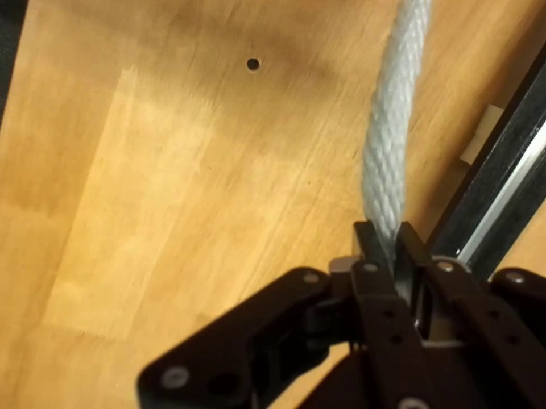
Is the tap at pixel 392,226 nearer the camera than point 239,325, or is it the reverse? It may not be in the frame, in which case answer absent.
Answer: absent
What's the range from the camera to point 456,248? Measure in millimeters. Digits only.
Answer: 336
